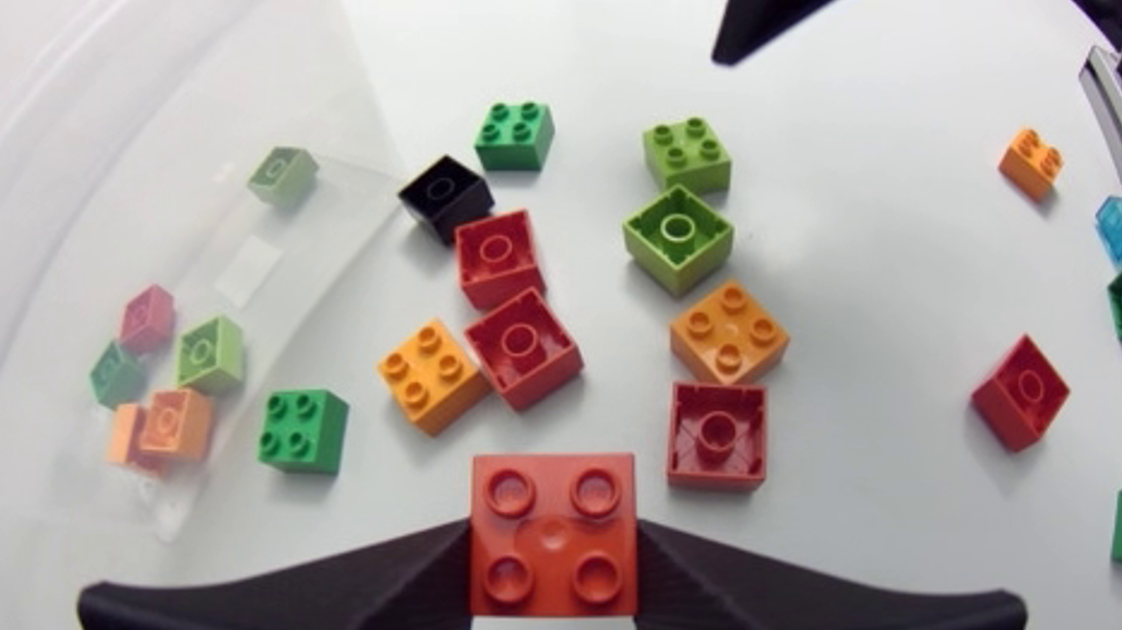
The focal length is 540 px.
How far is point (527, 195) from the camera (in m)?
0.250
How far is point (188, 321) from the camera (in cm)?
18.3
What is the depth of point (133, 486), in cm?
18.7
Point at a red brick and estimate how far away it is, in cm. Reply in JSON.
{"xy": [556, 537], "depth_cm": 10.0}
